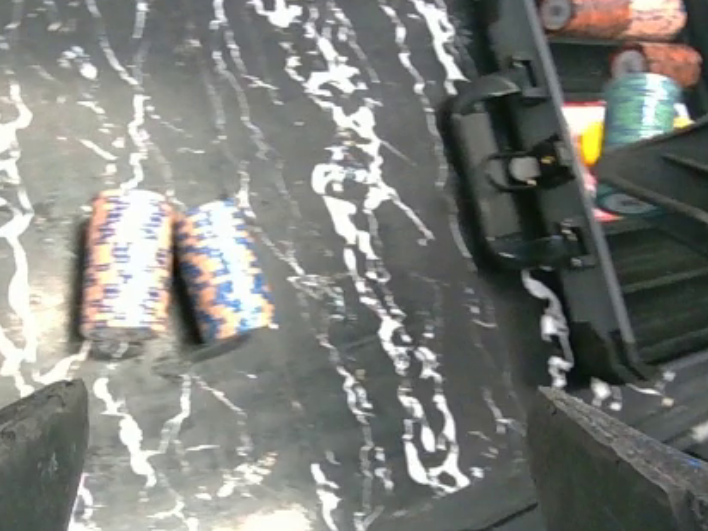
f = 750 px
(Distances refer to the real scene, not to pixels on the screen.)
- straight-line distance the spot at pixel (91,507) to the spot at pixel (347,208): 0.230 meters
- the spot at pixel (61,239) z-depth: 0.366 meters
- the spot at pixel (203,38) distance to camera: 0.442 meters
- distance from camera to the spot at pixel (164,57): 0.425 meters
